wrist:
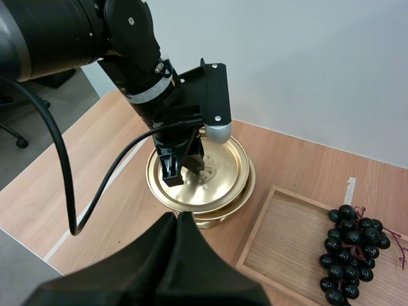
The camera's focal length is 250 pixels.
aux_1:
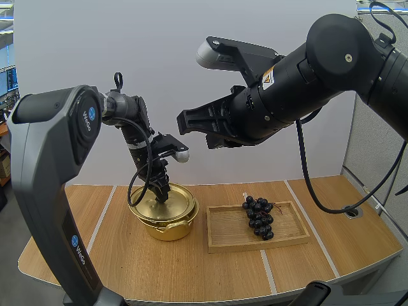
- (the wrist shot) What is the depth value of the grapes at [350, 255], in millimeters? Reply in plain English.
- In camera coordinates, the grapes at [350, 255] have a depth of 347 mm.
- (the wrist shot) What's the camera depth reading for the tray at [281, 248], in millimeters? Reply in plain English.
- Along the camera's viewing axis, the tray at [281, 248] is 397 mm out.
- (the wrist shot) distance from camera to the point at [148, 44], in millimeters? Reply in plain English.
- The range from the camera to the point at [148, 44] is 238 mm.
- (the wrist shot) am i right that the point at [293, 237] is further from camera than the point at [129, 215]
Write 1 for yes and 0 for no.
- 0
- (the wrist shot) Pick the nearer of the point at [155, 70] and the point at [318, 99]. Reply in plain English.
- The nearer to the camera, of the point at [155, 70] and the point at [318, 99], is the point at [155, 70].
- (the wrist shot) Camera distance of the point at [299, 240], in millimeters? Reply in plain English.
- The distance from the camera to the point at [299, 240] comes out to 402 mm.
